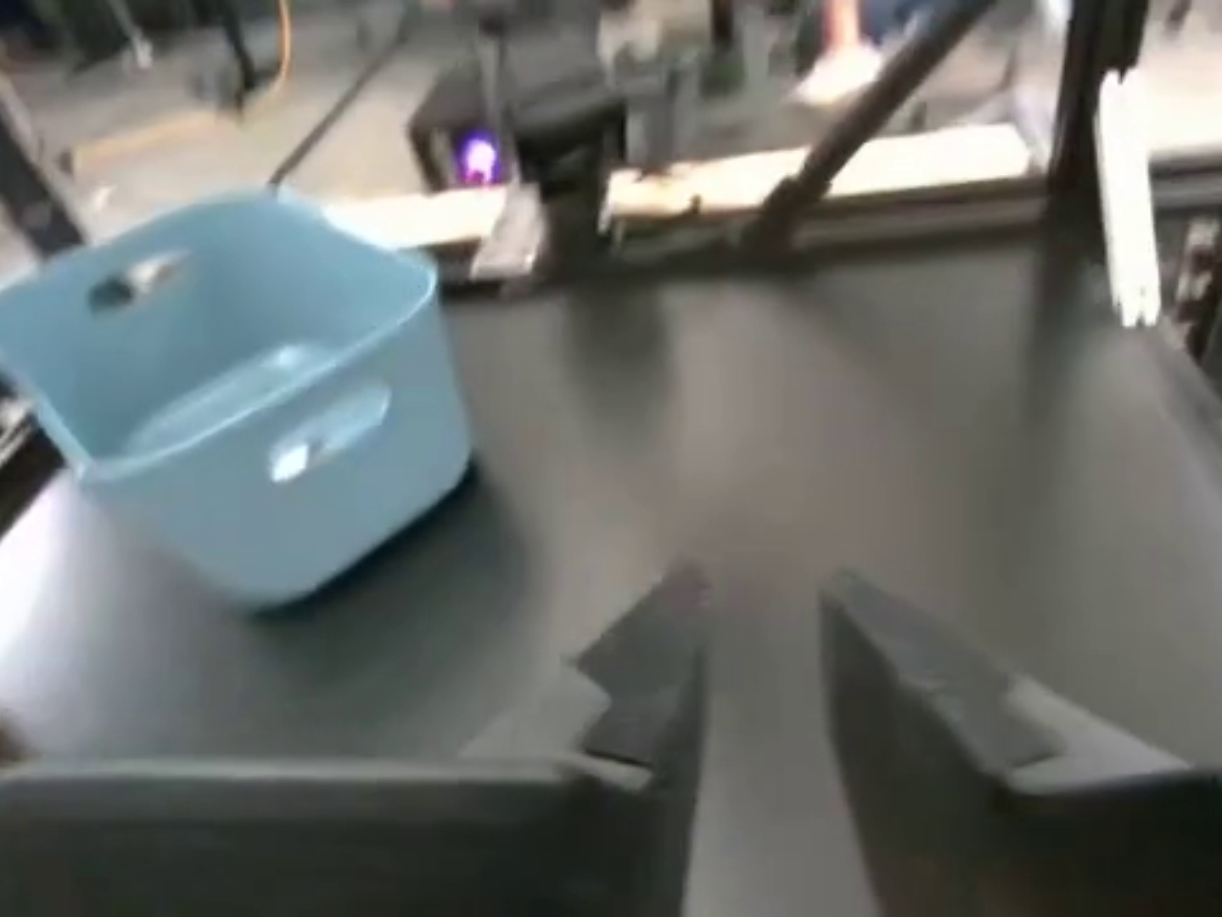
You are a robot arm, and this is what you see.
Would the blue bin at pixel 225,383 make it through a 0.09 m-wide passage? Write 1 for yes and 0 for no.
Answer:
0
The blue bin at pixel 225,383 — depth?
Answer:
Roughly 618 mm from the viewpoint.
